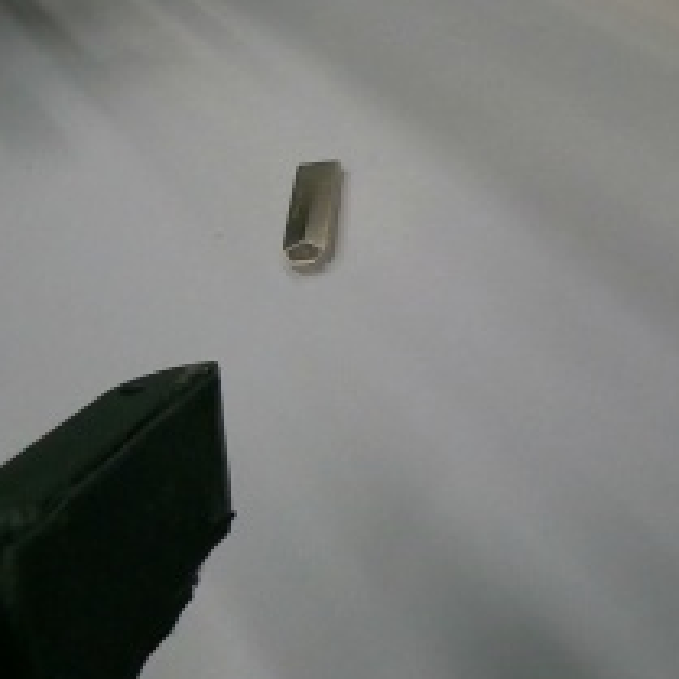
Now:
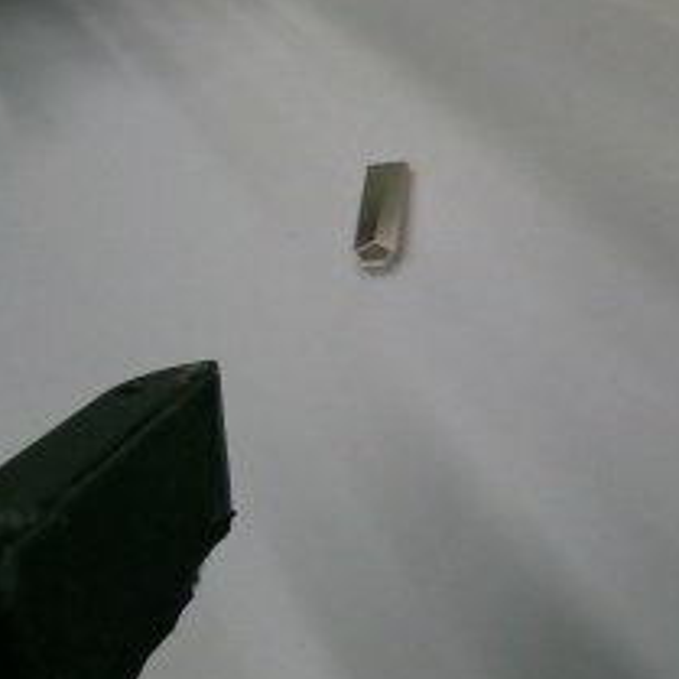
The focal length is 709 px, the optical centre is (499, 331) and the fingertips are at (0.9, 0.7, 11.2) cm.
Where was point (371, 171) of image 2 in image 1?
[301, 171]
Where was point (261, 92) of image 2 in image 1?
[191, 95]
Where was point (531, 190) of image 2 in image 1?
[466, 188]
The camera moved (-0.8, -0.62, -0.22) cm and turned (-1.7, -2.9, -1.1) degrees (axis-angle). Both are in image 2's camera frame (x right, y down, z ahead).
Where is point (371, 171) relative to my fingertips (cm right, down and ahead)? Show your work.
Match in image 1: (301, 171)
Lens distortion: small
Corrected for the turn = (301, 171) rotated by (1.7, 2.9, 1.1) degrees = (341, 147)
Shift in x = 341 - 371 = -30 px
Pixels from centre = 341 - 499 = -158 px
Depth = (focal length * move right - pixels from centre * move ahead) / shift = (709 * (-0.8) - (-158) * (-0.22)) / (-30) = (-567.2 - 34.76) / (-30) = -601.96 / (-30) = 20.1 cm
Right of the camera = (x - centre x) * depth / focal length = (371 - 499) * 20.1 / 709 = -3.6 cm
Down from the camera = (y - centre y) * depth / focal length = (171 - 331) * 20.1 / 709 = -4.5 cm
From the fingertips = (right, down, depth) - fingertips = (-3.6, -4.5, 20.1) - (0.9, 0.7, 11.2) = (-4.5, -5.2, 8.9) cm
Is that point where the fingertips would close? no
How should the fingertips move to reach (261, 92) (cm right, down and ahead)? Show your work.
Match in image 1: (191, 95)
Lens distortion: small
Corrected for the turn = (191, 95) rotated by (1.7, 2.9, 1.1) degrees = (235, 71)
Shift in x = 235 - 261 = -26 px
Pixels from centre = 235 - 499 = -264 px
Depth = (focal length * move right - pixels from centre * move ahead) / shift = (709 * (-0.8) - (-264) * (-0.22)) / (-26) = (-567.2 - 58.08) / (-26) = -625.28 / (-26) = 24.0 cm
Right of the camera = (x - centre x) * depth / focal length = (261 - 499) * 24.0 / 709 = -8.1 cm
Down from the camera = (y - centre y) * depth / focal length = (92 - 331) * 24.0 / 709 = -8.1 cm
From the fingertips = (right, down, depth) - fingertips = (-8.1, -8.1, 24.0) - (0.9, 0.7, 11.2) = (-9.0, -8.8, 12.8) cm
Is that point where the fingertips would close? no
